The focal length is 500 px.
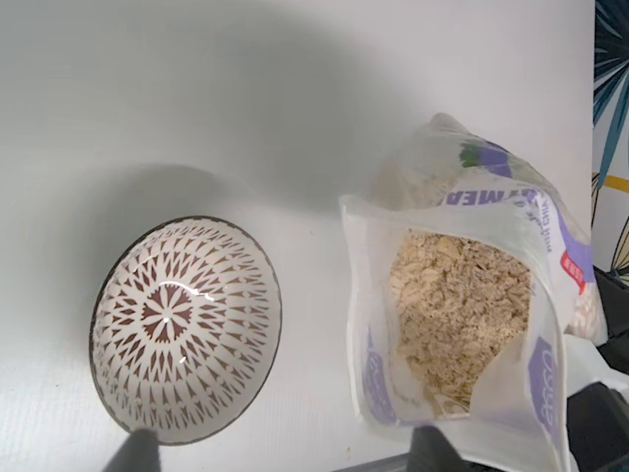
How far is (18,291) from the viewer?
10.63 inches

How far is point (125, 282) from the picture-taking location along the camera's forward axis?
28.7 centimetres

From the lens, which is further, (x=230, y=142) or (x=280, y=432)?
(x=280, y=432)

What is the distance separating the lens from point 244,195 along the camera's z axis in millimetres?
359

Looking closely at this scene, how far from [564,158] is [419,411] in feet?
1.886

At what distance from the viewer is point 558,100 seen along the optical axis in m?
0.646

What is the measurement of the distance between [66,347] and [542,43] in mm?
614

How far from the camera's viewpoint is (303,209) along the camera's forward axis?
0.394 m

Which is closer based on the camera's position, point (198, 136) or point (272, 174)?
point (198, 136)

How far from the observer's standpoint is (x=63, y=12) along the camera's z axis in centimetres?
27.1

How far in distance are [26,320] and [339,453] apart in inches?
10.43

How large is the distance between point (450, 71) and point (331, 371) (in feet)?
0.989

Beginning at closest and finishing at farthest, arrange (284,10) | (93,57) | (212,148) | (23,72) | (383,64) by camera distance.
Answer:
(23,72)
(93,57)
(212,148)
(284,10)
(383,64)

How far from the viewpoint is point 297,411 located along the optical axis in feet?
1.312

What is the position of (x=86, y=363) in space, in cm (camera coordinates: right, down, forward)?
(-13.5, 6.8, 29.6)

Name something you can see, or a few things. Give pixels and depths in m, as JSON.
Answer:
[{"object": "empty bowl", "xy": [184, 331], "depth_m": 0.320}]

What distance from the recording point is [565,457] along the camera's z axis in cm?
17.4

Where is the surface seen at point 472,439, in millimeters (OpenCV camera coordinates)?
(52, 62, 181)
